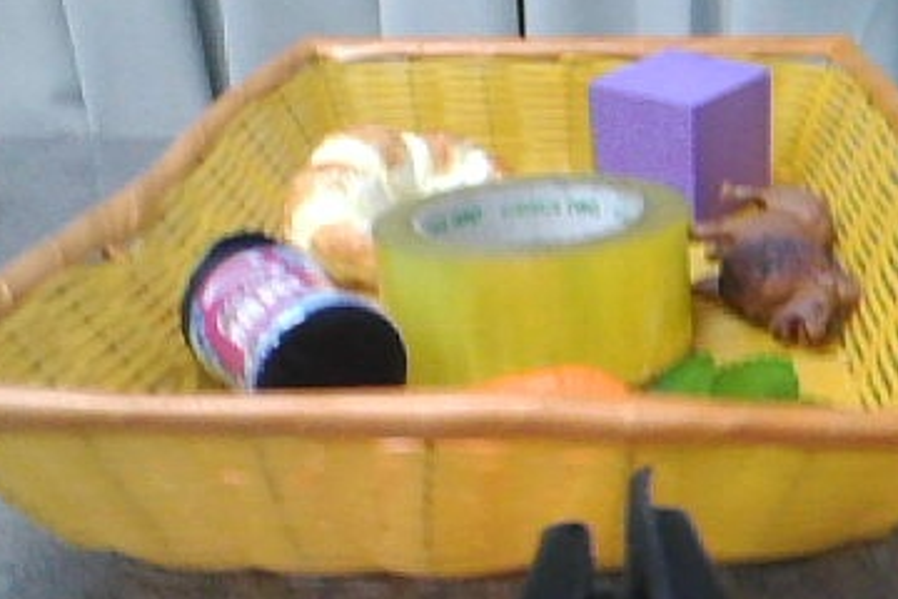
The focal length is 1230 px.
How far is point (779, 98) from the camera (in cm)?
61.2
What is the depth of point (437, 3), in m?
0.75
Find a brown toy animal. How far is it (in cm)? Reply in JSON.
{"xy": [784, 278], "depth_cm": 44.1}
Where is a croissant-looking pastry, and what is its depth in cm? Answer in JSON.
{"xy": [362, 168], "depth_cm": 50.7}
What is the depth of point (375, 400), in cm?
27.0
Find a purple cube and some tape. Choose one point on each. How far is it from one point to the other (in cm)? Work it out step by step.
Purple cube: pixel (684, 116), depth ≈ 51.8 cm
Tape: pixel (522, 273), depth ≈ 37.9 cm
Offset in the image plane ≈ 9.0 cm
Depth offset = 51.8 - 37.9 = 13.9 cm
Total distance = √(offset in the image plane² + depth offset²) = √(9.0² + 13.9²) = 16.6 cm
